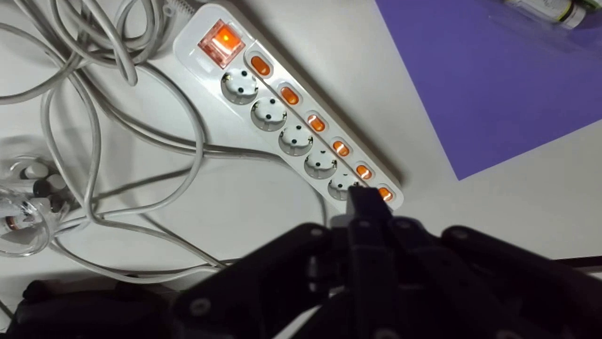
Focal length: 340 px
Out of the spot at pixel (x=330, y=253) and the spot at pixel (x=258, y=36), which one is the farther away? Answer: the spot at pixel (x=258, y=36)
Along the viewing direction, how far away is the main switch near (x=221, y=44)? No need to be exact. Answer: about 0.34m
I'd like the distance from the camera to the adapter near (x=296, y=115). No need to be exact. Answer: about 0.37m
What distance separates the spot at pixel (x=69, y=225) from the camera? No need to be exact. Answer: about 0.48m
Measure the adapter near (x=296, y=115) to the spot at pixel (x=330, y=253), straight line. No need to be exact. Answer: about 0.27m
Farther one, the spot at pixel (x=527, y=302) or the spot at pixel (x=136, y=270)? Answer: the spot at pixel (x=136, y=270)
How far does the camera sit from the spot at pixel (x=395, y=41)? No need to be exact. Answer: about 0.36m
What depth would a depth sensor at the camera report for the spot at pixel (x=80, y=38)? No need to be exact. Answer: about 0.37m
